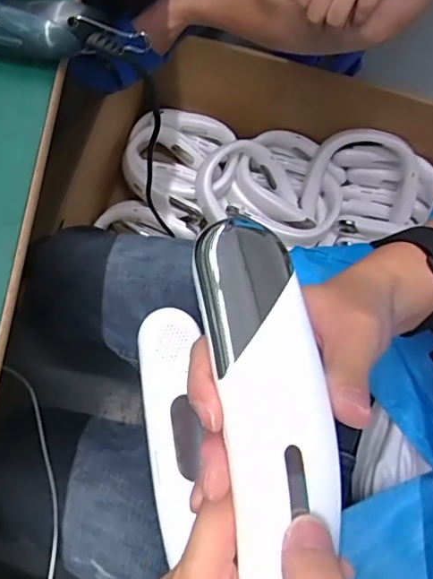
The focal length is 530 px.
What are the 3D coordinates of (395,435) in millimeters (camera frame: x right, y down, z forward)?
(127, 103, 423)

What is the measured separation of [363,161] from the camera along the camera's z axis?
1155 millimetres

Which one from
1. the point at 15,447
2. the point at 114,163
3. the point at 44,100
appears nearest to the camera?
the point at 44,100

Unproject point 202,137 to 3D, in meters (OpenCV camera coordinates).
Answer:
(-0.034, -0.344, 1.170)

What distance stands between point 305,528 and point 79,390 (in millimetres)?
877

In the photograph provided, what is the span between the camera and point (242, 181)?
111.3 centimetres

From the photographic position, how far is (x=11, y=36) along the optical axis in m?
0.331

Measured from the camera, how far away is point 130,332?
557 millimetres

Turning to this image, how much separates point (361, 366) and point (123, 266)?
0.337m

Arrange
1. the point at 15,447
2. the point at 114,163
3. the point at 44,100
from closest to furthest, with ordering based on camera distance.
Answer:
the point at 44,100 < the point at 15,447 < the point at 114,163

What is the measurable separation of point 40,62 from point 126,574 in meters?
0.411

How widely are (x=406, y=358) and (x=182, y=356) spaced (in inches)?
6.80

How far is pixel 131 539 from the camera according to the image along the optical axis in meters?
0.457

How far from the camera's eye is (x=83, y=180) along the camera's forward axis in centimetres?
105.2

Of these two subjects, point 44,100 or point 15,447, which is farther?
point 15,447

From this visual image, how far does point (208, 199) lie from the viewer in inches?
42.62

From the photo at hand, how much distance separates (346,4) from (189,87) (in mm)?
583

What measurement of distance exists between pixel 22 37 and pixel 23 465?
39.8 centimetres

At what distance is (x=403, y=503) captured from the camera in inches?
15.59

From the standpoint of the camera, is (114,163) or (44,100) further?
(114,163)

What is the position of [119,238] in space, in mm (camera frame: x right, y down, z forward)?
(-111, -58, 585)

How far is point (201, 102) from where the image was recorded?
1140 mm
